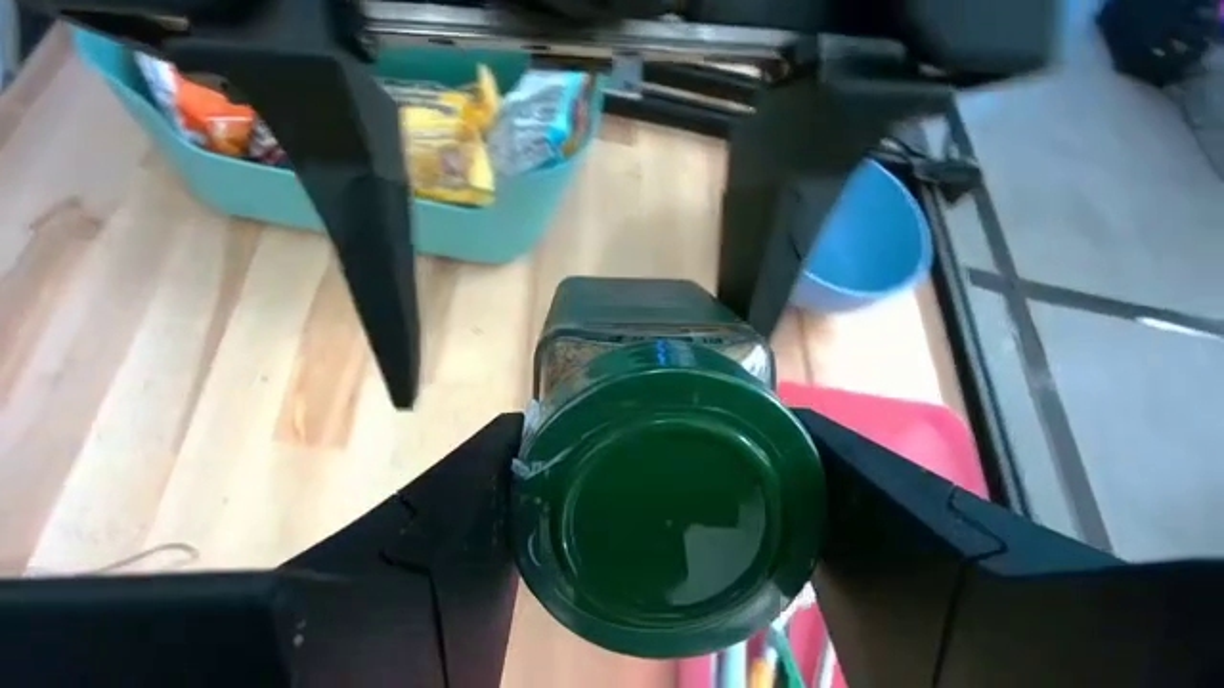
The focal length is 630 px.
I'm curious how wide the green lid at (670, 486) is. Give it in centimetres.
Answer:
4.3 centimetres.
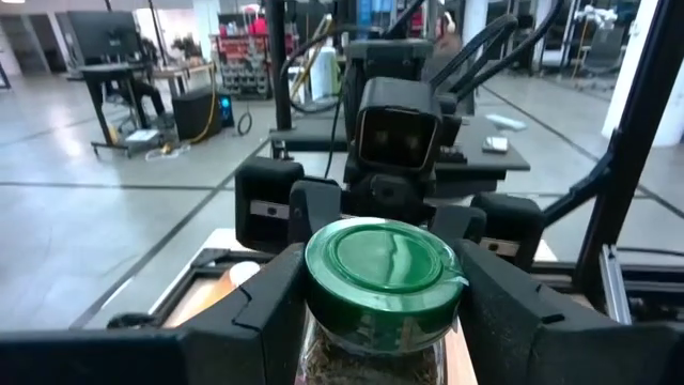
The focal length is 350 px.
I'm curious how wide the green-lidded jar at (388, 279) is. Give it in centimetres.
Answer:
3.8 centimetres.
